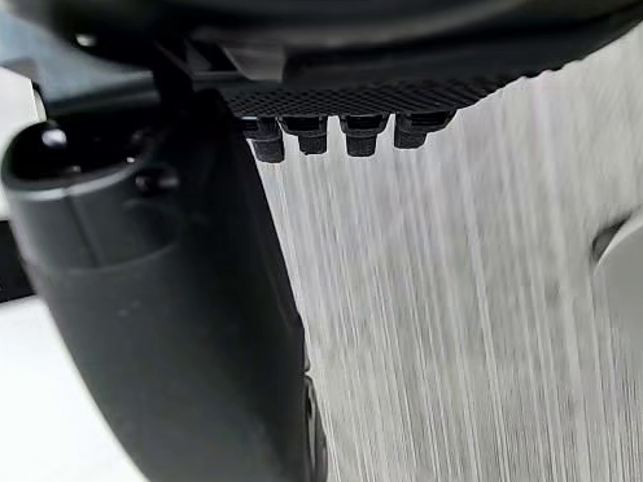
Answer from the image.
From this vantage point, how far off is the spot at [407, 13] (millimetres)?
Depth: 50 millimetres.
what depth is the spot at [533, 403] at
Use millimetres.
It's roughly 583 millimetres from the lens.
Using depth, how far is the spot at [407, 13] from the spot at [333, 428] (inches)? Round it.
That's roughly 33 inches.
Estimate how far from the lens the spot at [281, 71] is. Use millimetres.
About 63 millimetres from the camera.
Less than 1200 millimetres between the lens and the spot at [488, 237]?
Yes.
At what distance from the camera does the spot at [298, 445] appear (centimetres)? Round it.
Looks like 8 centimetres.
